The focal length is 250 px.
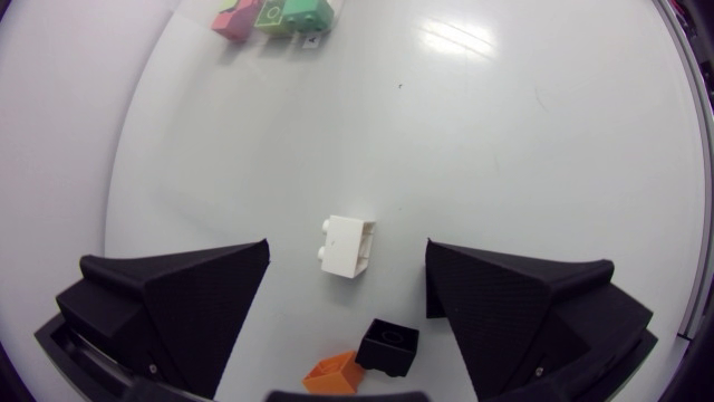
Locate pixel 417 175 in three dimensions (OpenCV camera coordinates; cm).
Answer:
(4.5, -0.4, 15.5)

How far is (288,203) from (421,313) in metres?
0.12

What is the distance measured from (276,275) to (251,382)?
12.3 cm

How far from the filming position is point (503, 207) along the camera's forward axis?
13.5 cm

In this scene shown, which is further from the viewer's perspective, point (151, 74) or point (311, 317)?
point (151, 74)

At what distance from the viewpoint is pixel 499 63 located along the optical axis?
14.5 cm

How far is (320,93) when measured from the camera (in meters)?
0.18

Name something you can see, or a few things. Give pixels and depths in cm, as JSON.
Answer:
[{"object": "black brick", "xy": [388, 343], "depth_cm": 11.8}, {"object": "orange brick", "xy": [334, 374], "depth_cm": 12.0}, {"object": "white brick", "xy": [345, 246], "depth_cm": 13.1}]

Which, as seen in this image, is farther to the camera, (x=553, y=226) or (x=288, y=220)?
(x=288, y=220)

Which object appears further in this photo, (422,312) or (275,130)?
(275,130)

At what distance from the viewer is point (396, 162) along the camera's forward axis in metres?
0.16

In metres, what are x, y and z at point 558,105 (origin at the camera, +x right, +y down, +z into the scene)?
(0.152, -0.055, 0.127)

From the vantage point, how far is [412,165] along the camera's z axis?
0.514ft

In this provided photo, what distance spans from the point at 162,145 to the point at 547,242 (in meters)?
0.39

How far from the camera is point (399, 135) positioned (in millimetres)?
162

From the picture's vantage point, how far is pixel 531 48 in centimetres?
13.8

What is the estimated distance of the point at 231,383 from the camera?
176 millimetres

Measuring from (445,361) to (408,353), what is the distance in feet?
0.16
